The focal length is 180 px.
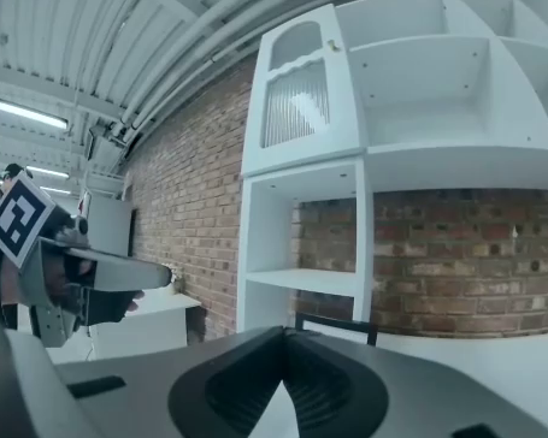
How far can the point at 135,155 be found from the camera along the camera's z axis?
2.627m

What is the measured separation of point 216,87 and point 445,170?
1745mm

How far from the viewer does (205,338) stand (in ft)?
3.210

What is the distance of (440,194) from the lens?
1.445 ft

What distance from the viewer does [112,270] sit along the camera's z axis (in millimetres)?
130

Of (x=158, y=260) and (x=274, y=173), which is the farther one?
(x=158, y=260)

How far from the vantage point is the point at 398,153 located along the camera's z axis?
285mm

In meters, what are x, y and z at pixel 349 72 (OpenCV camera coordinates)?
(0.171, -0.343, 0.344)

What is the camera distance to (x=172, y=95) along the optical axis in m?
1.618

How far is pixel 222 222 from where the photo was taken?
101.6 cm

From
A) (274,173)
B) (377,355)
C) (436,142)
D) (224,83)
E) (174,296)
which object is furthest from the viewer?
(224,83)

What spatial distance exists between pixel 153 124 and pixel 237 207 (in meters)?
2.194

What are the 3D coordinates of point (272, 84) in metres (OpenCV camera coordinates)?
(-0.006, -0.408, 0.491)

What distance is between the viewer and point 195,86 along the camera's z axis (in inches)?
64.42

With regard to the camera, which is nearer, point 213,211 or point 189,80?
point 213,211

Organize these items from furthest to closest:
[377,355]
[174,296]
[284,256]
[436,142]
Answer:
[174,296] > [284,256] > [436,142] > [377,355]

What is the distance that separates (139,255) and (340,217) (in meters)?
2.220

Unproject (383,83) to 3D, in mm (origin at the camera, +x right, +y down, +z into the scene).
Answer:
(343, -442, 459)

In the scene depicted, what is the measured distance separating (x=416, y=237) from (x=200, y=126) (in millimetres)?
1601

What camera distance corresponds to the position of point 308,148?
14.23 inches

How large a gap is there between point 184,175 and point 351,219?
1.301 meters

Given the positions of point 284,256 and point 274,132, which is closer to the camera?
point 274,132

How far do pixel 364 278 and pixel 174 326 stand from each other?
1.111 metres
